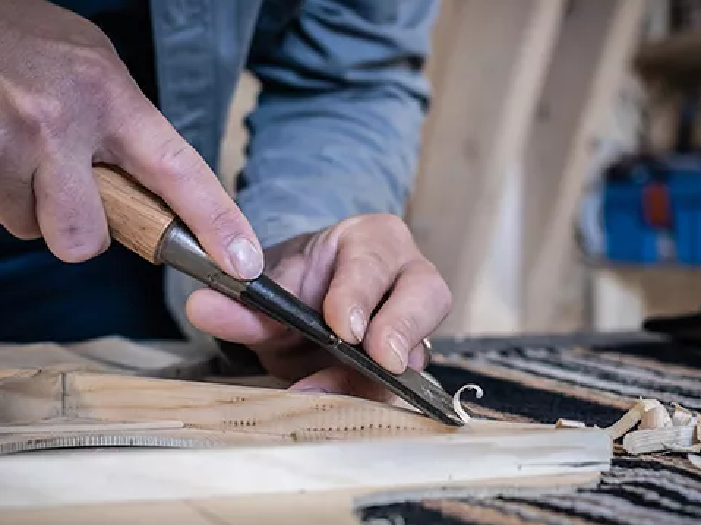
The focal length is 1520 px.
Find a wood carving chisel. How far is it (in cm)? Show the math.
Position in the image: (259, 293)
Edge pixels: (95, 176), (461, 424)
Size in the image = √((461 - 95)² + (424 - 176)²) = 442 px
Real size ≈ 18.1 cm
Distance = focal length · real size / size in the image = 1520 · 18.1 / 442 = 62.2 cm
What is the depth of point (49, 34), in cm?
59.3
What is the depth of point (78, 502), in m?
0.50
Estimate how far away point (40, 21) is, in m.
0.60
